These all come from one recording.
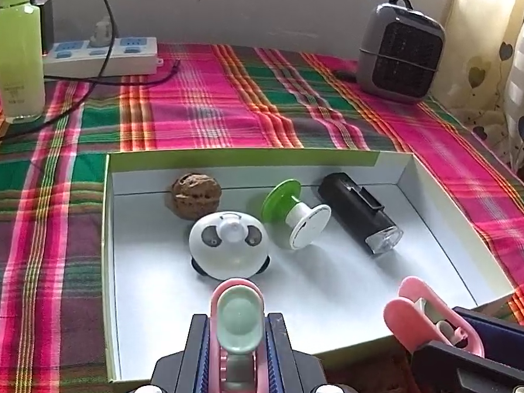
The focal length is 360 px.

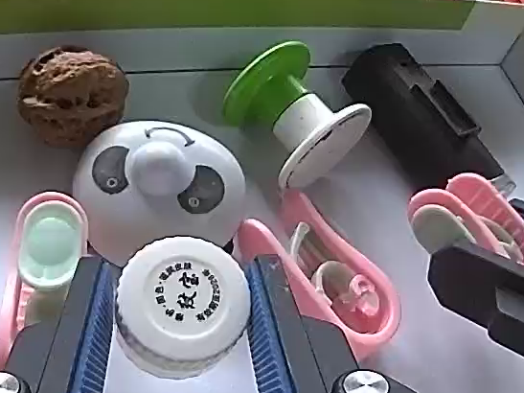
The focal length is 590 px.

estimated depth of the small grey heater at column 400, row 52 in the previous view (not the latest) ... 0.392 m
